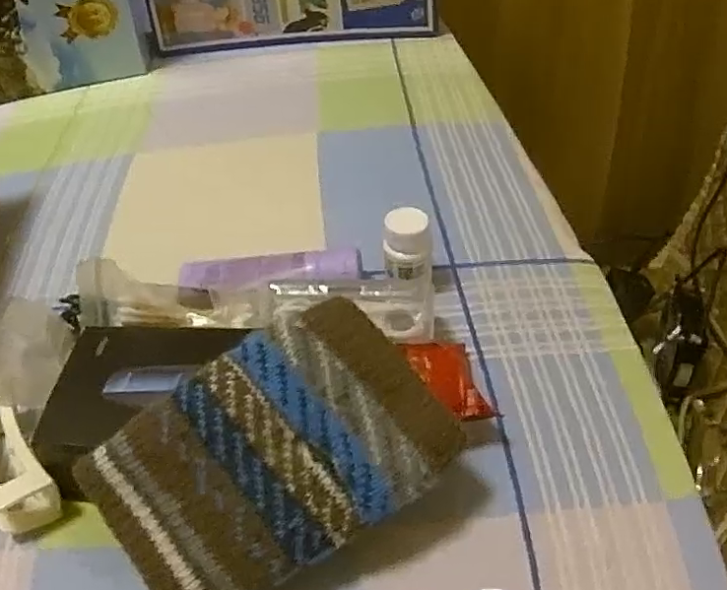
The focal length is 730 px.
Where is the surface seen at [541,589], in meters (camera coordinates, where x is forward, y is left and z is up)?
(0.285, -0.078, -0.119)

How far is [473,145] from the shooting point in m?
0.549

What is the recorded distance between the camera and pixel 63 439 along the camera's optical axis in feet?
0.968

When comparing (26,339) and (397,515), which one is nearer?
(397,515)

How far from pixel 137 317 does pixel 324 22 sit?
0.439 metres

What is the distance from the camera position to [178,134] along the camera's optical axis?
0.579 m

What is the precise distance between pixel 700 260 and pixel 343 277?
0.667m

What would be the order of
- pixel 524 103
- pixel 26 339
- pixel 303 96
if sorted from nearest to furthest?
pixel 26 339 → pixel 303 96 → pixel 524 103

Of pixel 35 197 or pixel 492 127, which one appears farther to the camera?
pixel 492 127

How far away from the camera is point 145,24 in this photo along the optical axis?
26.17 inches

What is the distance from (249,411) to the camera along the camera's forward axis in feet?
0.910

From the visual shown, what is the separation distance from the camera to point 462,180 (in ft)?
1.687

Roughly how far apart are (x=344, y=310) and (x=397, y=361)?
32 mm

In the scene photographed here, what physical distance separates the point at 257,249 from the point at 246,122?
0.170 meters

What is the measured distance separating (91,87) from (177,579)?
0.545m

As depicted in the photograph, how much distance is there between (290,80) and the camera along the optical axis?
0.642 m

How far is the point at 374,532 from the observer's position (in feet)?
1.008

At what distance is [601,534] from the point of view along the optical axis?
0.304m

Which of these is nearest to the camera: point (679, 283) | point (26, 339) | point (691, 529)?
point (691, 529)

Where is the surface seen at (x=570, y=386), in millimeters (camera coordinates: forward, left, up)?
(372, -109, -44)

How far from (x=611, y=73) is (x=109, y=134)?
620 millimetres

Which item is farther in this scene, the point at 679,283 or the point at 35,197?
the point at 679,283

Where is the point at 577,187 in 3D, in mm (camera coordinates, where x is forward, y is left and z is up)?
(988, -298, 154)
